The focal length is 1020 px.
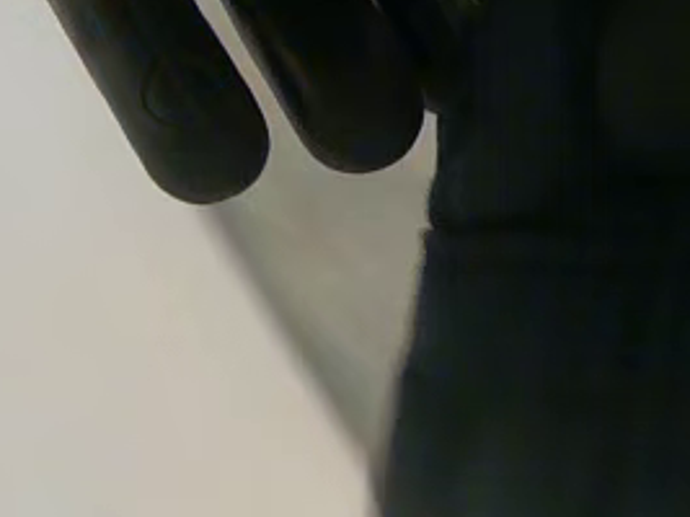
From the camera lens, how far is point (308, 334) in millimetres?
627

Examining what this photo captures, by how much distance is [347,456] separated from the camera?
609 mm

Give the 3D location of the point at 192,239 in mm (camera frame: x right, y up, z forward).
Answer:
(-85, 12, 590)

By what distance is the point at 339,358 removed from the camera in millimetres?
626

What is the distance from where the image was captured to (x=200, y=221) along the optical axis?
590mm

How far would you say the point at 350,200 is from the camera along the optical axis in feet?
1.981

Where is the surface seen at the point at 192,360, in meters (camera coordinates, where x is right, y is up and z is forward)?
(-0.084, -0.057, 0.595)

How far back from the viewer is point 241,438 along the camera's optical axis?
60.2 centimetres

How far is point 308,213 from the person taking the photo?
2.006 ft

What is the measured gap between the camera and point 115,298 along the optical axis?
58.9 cm

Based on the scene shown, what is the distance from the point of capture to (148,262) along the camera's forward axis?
0.582m

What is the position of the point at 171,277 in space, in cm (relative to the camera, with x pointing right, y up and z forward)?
(-9.5, -1.0, 58.6)
